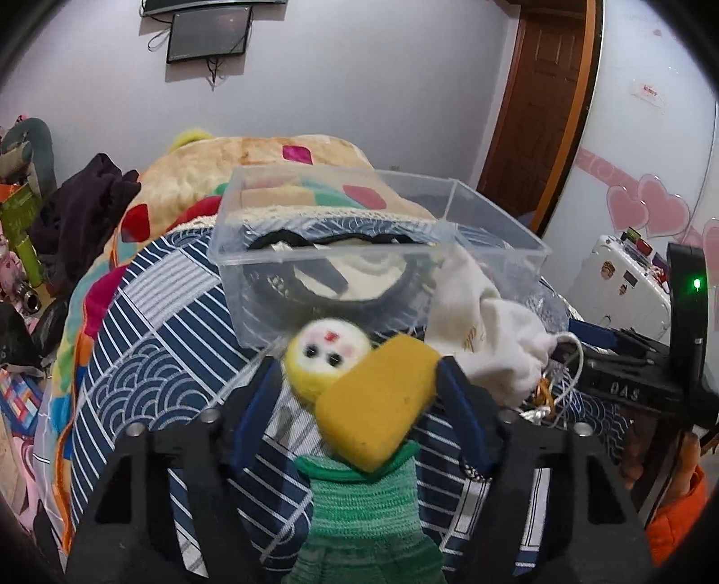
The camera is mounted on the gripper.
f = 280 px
### How far is the black-and-cream cloth at (x=355, y=274) from where the picture was taken? [inches]
5.8 in.

### Is it the case that the wooden door at (x=539, y=103) is closer to the camera than the white drawstring pouch at (x=490, y=333)?
No.

### Find the distance between pixel (x=312, y=495) and the camera. [inches]
3.8 in.

### Can you estimate how far pixel (x=532, y=230) is from the white drawstring pouch at (x=490, y=333)? [inches]
51.9 in.

### Is the blue patterned bedspread at (x=148, y=342) farther from the camera than pixel (x=369, y=454), or is it the other way around?
The blue patterned bedspread at (x=148, y=342).

### Check which of the yellow sponge at (x=380, y=407) and pixel (x=233, y=457) is farther from the camera.
The yellow sponge at (x=380, y=407).

### Find the distance between pixel (x=532, y=230) and the camera. [inches]
45.1 in.

